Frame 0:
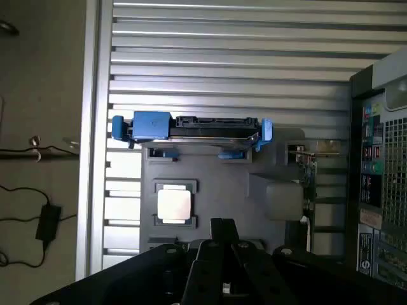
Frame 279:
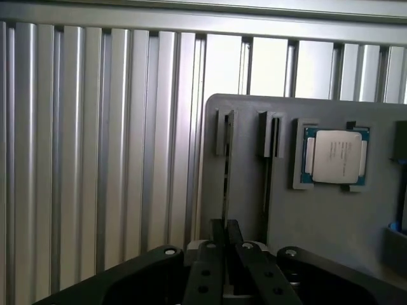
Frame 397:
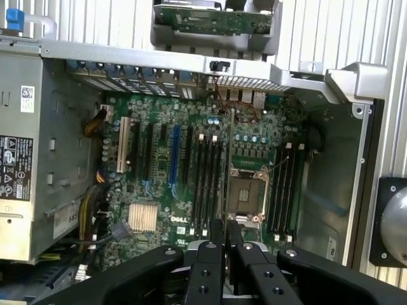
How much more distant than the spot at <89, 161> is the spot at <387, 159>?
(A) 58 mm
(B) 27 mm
(A)
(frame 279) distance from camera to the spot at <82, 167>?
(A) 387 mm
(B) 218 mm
(B)
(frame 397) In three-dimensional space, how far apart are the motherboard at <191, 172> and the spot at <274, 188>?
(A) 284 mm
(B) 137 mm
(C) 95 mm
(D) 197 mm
(B)
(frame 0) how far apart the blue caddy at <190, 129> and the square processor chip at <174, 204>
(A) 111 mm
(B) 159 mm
(B)
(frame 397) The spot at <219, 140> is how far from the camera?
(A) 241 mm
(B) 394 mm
(B)
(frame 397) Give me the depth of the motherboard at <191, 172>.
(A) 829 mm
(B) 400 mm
(B)
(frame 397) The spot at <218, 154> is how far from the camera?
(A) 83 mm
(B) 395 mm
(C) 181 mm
(B)
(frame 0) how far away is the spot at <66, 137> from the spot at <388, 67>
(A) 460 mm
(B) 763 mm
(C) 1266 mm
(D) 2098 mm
(C)
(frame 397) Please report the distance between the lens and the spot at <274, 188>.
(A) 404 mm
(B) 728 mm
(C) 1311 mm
(A)
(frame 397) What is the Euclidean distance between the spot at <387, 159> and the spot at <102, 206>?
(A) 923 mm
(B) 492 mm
(B)
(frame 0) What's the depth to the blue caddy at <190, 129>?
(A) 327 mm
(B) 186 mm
(B)
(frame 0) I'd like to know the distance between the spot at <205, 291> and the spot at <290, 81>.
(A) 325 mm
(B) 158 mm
(A)
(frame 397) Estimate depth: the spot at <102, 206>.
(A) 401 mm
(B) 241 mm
(A)
